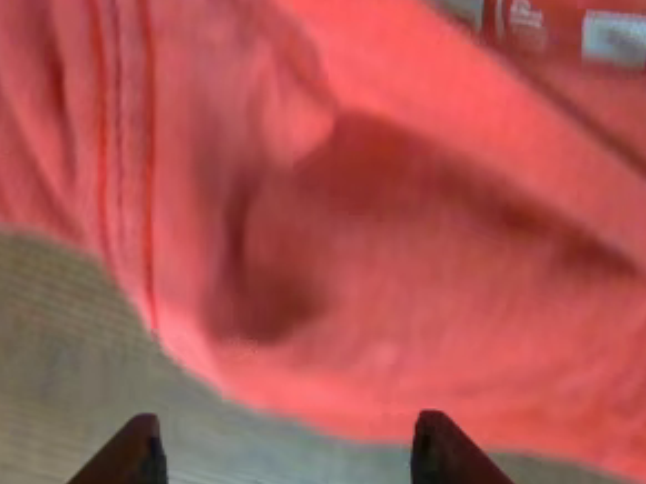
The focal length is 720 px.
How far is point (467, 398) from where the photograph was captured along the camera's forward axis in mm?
167

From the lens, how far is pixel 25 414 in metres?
0.139

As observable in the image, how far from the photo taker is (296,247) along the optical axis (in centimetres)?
14.9

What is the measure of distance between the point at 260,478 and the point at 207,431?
17 millimetres

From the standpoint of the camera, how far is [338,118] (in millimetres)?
151

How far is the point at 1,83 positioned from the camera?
0.412 feet

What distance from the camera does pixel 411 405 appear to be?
0.530ft

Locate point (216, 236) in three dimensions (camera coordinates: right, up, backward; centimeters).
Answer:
(-2.1, 0.1, -14.1)

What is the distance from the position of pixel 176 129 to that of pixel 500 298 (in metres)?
0.080

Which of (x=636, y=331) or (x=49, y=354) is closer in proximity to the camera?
(x=49, y=354)

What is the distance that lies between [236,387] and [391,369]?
0.110 ft

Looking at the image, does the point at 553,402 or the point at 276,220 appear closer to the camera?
the point at 276,220

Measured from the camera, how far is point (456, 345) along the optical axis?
0.528 ft

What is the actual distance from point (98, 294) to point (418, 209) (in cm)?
6.9

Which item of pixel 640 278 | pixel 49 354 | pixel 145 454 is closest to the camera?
pixel 145 454

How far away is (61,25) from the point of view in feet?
0.411

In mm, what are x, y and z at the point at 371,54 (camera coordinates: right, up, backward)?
(10, 39, -147)

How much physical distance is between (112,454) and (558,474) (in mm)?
142

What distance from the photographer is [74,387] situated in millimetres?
142

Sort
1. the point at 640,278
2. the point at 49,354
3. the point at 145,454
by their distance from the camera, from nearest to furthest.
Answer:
the point at 145,454 < the point at 49,354 < the point at 640,278

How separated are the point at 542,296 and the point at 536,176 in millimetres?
27

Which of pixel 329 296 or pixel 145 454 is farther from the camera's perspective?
pixel 329 296

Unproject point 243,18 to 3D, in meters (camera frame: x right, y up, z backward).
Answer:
(-0.016, 0.044, -0.138)
